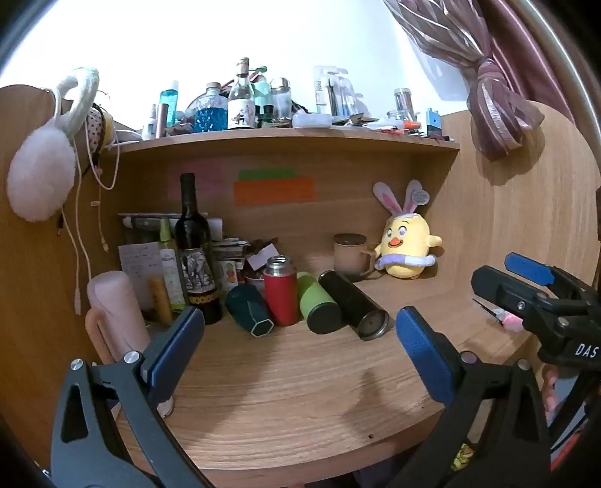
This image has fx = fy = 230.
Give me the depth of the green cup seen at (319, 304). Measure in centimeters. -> 38.2 centimeters
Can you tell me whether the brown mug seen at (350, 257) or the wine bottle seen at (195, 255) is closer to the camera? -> the wine bottle
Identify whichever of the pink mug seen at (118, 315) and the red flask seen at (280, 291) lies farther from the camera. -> the red flask
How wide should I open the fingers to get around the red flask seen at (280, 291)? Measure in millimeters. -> 60 millimeters
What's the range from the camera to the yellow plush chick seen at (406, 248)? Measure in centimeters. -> 55.2 centimeters
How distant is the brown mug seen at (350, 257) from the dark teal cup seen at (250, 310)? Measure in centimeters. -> 30.1 centimeters
